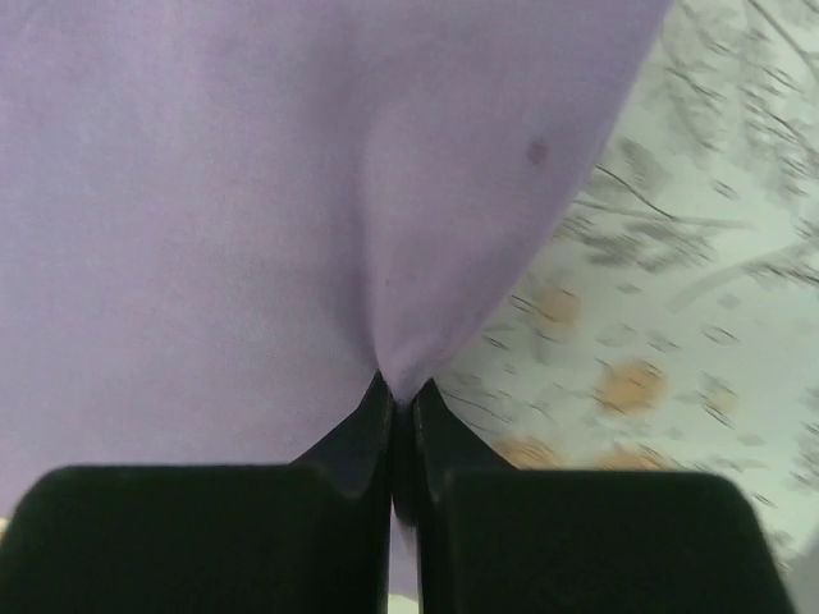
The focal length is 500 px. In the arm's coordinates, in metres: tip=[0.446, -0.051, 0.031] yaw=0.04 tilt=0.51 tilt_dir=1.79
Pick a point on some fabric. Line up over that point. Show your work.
Fabric: pixel (653, 344)
Where the gripper would land: (408, 363)
Offset right in the image ≈ 0.076 m
Offset up in the image ≈ 0.006 m
Image right, in the arm's axes = (cos(yaw), sin(yaw)) = (cos(0.04), sin(0.04)) = (0.999, 0.040)
Image up, in the arm's axes = (-sin(yaw), cos(yaw)) = (-0.040, 0.999)
Move = offset right × image right + offset up × image up = 0.076 × (0.999, 0.040) + 0.006 × (-0.040, 0.999) = (0.076, 0.009) m
Goal = tip + move = (0.446, -0.051) + (0.076, 0.009) = (0.522, -0.042) m
Length of the move = √(0.076² + 0.009²) = 0.077 m
Already lined up (within 0.02 m)? 0.077 ≥ 0.02, so no
